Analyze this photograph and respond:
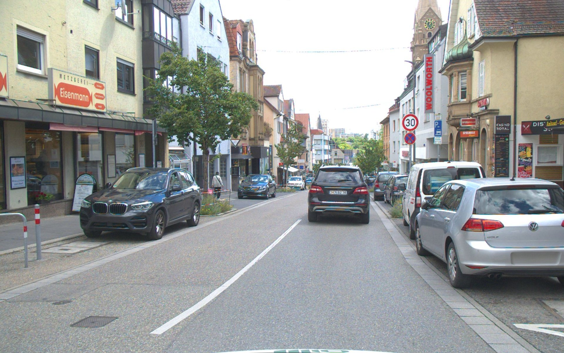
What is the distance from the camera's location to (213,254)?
358 inches

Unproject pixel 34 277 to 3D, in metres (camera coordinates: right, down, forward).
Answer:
(-3.89, 1.53, 7.32)

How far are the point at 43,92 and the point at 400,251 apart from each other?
38.8ft

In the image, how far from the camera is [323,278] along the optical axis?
6967 mm

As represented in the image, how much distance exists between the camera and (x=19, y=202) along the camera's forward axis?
13.7 m

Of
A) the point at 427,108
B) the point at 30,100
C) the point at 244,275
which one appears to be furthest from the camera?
the point at 427,108

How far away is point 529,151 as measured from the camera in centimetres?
2210

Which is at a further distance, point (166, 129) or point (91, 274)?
point (166, 129)

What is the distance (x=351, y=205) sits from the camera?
45.1 ft

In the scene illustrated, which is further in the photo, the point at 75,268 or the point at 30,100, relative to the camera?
the point at 30,100

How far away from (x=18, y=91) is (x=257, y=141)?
3087 cm

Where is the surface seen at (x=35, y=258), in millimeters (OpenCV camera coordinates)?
(-4617, 1484, 8711)

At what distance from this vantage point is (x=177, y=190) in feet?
41.2

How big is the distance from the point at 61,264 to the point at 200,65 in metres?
13.1

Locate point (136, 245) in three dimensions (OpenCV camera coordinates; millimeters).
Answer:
(-3347, 1517, 10572)

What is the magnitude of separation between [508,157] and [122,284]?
1995 cm

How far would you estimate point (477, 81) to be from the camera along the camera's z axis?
2460 centimetres

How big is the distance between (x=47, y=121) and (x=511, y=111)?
63.6 ft

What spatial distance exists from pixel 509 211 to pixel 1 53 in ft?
43.2

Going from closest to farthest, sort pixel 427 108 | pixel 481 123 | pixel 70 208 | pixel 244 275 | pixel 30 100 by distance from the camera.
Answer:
pixel 244 275 → pixel 30 100 → pixel 70 208 → pixel 481 123 → pixel 427 108

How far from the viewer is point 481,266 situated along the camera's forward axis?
609 cm

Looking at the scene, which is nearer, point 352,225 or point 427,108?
point 352,225

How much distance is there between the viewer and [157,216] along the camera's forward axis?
37.2 feet
